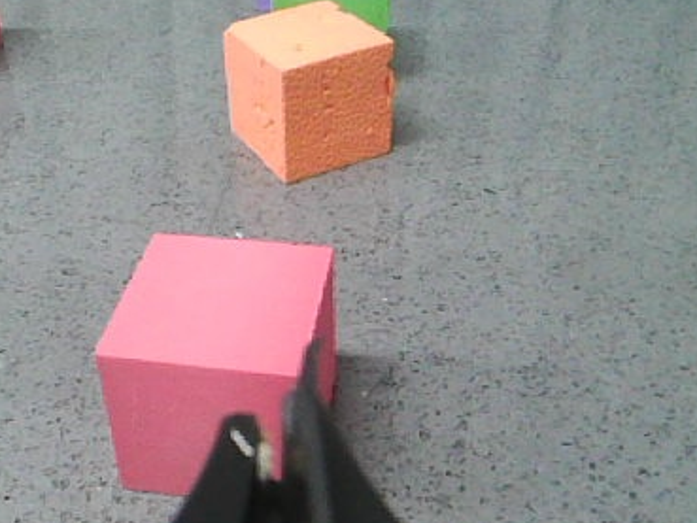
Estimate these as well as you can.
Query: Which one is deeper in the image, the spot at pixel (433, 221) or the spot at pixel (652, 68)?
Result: The spot at pixel (652, 68)
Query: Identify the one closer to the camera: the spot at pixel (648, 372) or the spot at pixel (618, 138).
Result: The spot at pixel (648, 372)
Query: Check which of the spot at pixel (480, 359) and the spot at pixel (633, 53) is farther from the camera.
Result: The spot at pixel (633, 53)
